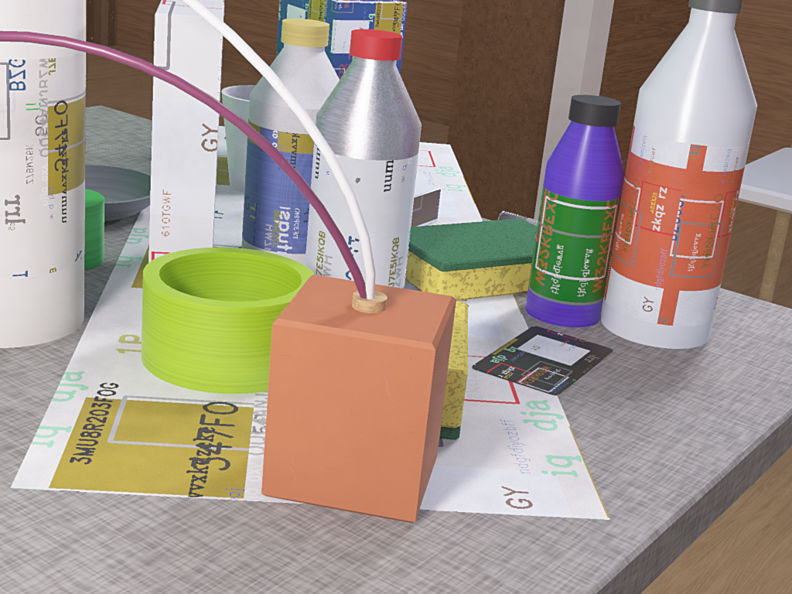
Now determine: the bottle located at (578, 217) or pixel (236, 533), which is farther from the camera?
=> The bottle located at (578, 217).
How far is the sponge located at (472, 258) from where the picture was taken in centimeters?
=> Approximately 77.5 centimeters.
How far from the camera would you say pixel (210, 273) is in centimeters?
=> Approximately 68.1 centimeters.
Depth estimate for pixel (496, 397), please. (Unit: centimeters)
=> Approximately 64.7 centimeters.
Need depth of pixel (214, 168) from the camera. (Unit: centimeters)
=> Approximately 68.5 centimeters.
